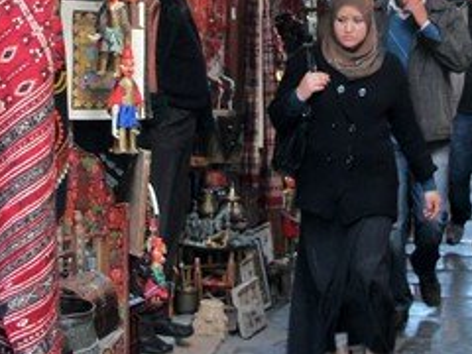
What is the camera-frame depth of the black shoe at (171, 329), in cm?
640.8
